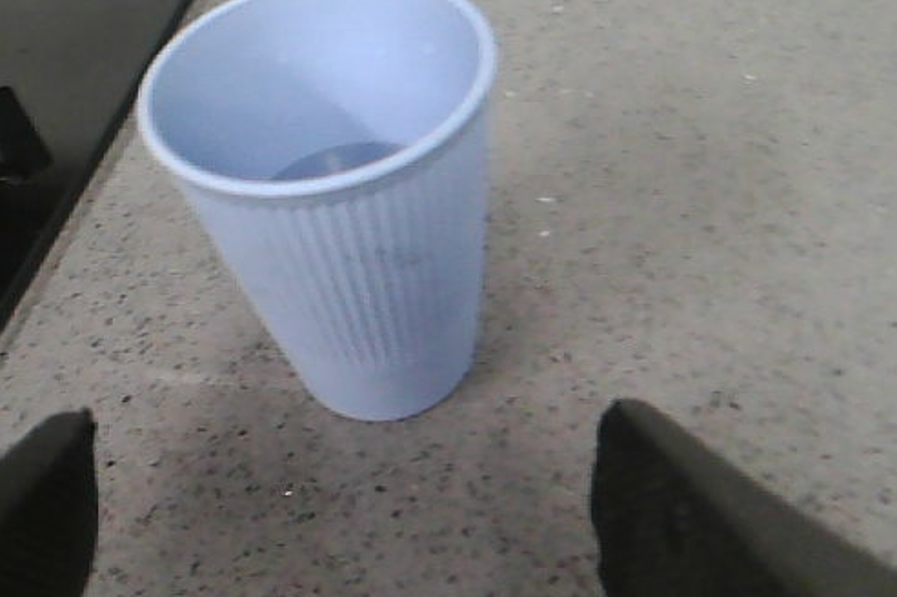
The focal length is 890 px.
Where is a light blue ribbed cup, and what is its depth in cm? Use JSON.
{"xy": [315, 119], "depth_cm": 24.4}
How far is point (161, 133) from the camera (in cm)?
20.3
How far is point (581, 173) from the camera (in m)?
0.313
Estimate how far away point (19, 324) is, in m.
0.310
